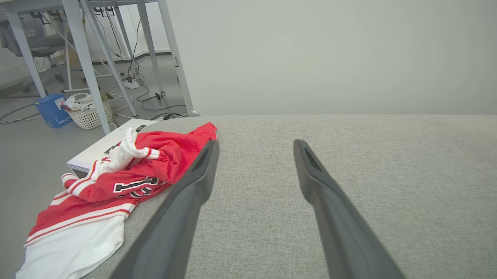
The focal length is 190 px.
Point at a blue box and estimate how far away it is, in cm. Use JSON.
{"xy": [56, 116], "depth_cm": 118.6}
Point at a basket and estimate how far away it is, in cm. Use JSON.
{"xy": [85, 117], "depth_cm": 112.7}
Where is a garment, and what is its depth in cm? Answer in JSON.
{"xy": [145, 165], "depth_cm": 25.8}
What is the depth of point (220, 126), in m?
0.43
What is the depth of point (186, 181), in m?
0.08
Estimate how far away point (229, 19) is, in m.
0.55
